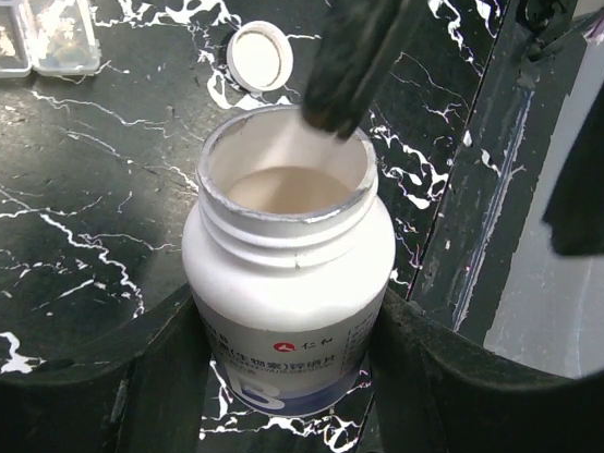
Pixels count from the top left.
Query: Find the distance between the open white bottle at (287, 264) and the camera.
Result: approx. 81 millimeters
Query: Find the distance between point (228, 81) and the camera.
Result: approx. 258 millimeters
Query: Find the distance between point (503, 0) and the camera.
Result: approx. 382 millimeters
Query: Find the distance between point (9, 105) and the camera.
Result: approx. 202 millimeters
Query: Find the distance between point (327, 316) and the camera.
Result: approx. 87 millimeters
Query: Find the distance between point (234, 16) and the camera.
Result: approx. 256 millimeters
